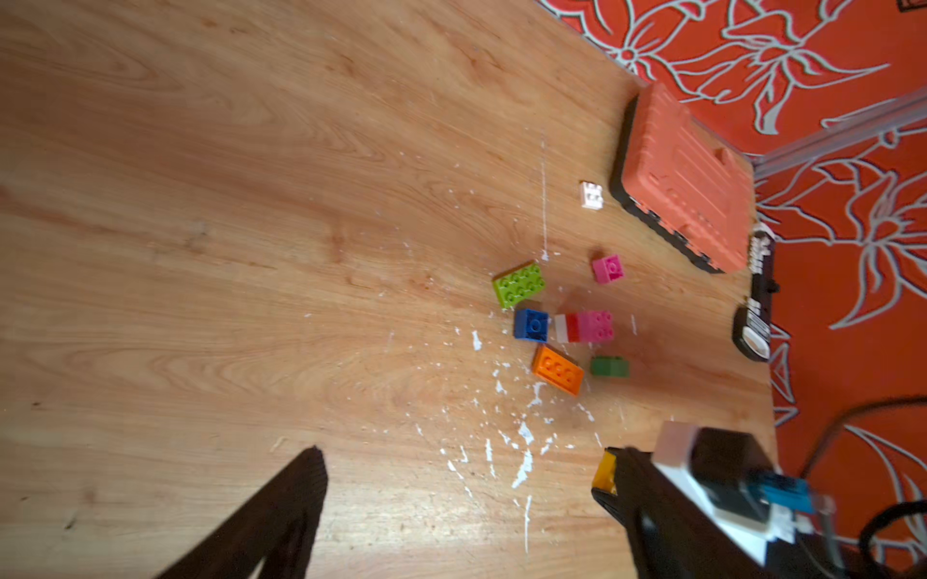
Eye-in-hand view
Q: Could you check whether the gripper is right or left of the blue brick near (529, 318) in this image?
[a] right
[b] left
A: [b] left
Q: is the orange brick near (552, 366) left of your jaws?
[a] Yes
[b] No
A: [b] No
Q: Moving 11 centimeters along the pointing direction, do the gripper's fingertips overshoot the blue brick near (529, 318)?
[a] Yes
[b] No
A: [b] No
